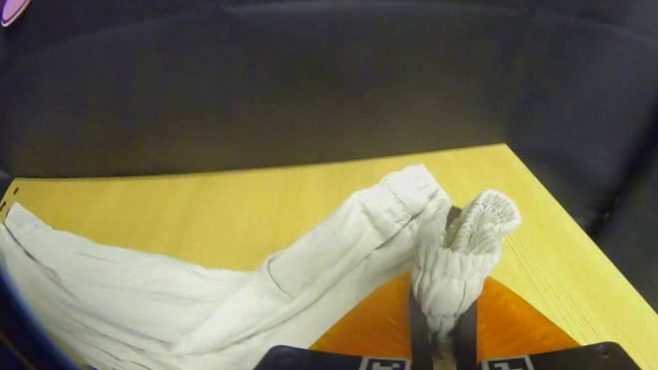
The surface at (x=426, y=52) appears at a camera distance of 31.0 cm.
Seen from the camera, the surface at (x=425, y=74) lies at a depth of 33.4 cm.
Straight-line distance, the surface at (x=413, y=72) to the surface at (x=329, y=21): 12.1 cm.
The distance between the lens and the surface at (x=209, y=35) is 28.3 cm.
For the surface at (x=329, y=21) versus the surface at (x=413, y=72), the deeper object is the surface at (x=413, y=72).
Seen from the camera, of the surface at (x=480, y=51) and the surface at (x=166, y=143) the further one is the surface at (x=166, y=143).
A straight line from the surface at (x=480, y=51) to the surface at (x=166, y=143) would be 43.2 cm long.
